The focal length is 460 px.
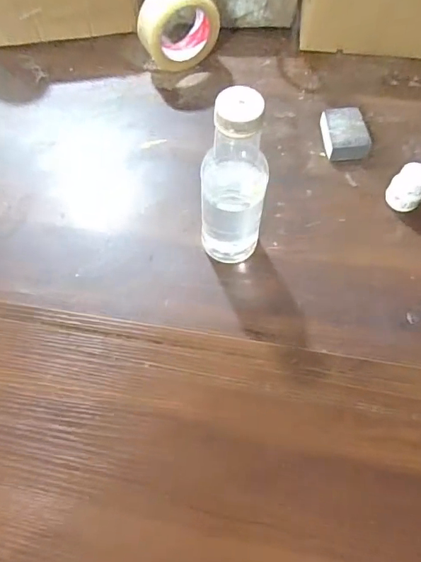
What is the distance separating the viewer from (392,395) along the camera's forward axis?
0.438 m

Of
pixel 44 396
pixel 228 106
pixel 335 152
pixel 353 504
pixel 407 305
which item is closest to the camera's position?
pixel 228 106

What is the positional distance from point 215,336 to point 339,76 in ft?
1.426

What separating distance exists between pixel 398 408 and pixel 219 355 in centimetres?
17.3

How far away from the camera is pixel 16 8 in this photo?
61.6 centimetres

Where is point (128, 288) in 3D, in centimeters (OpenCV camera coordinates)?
(-9.1, 0.8, 51.0)

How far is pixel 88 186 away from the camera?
0.565 metres

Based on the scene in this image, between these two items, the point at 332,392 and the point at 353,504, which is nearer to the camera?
the point at 353,504

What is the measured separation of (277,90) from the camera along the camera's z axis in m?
0.639

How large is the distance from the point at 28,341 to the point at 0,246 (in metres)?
0.130

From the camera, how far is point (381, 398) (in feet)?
1.426

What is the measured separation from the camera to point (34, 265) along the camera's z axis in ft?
1.691

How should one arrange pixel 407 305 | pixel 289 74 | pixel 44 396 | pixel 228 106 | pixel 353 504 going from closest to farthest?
1. pixel 228 106
2. pixel 353 504
3. pixel 44 396
4. pixel 407 305
5. pixel 289 74

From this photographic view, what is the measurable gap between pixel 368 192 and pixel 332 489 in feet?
1.145

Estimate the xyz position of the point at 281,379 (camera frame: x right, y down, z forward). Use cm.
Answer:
(6.8, 9.4, 44.1)

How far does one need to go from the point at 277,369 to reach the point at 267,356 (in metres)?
0.018

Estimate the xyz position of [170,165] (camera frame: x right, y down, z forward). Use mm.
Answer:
(-51, -147, 580)

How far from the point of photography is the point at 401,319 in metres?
0.497

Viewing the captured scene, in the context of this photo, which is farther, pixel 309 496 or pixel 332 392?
pixel 332 392

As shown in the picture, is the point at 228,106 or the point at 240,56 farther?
the point at 240,56

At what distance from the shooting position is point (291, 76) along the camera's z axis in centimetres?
65.4

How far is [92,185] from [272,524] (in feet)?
1.367

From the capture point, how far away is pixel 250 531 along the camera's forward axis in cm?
38.5
